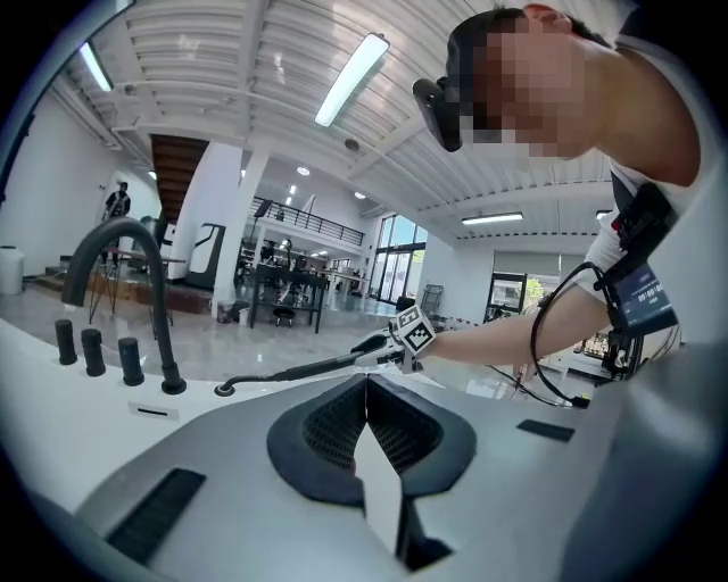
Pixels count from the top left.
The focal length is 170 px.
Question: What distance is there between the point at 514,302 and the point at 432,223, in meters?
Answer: About 3.036 meters.

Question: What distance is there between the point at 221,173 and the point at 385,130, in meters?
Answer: About 3.097 meters.

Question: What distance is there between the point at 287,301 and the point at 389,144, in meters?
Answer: About 2.696 meters.

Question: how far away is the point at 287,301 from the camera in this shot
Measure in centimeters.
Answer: 251.4 centimeters from the camera.

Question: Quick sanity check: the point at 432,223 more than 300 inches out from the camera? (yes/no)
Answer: no

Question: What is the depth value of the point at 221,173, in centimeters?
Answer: Estimated at 236.2 centimeters.

